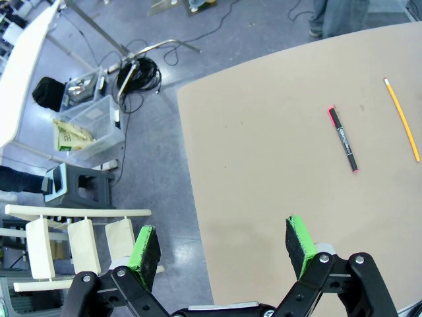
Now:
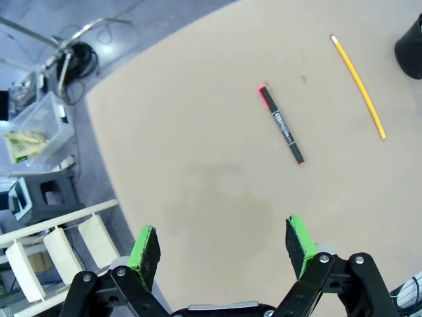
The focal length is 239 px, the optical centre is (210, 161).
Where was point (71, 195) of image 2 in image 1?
[106, 195]
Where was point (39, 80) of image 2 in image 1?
[99, 81]
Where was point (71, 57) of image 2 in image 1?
[136, 69]
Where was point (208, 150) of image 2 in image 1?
[281, 150]
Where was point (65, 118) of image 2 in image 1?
[118, 123]
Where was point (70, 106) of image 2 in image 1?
[125, 114]
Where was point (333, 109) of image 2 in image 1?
[382, 134]
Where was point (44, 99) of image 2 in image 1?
[101, 100]
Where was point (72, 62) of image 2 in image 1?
[136, 74]
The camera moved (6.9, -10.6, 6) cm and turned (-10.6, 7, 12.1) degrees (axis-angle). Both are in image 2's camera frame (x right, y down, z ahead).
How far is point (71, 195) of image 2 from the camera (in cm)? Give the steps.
Match in image 1: (106, 195)
Lens distortion: too large to triangulate
Depth ≈ 144.9 cm
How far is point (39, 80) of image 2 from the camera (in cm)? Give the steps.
Match in image 1: (99, 81)
Lens distortion: too large to triangulate
Depth ≈ 152.8 cm
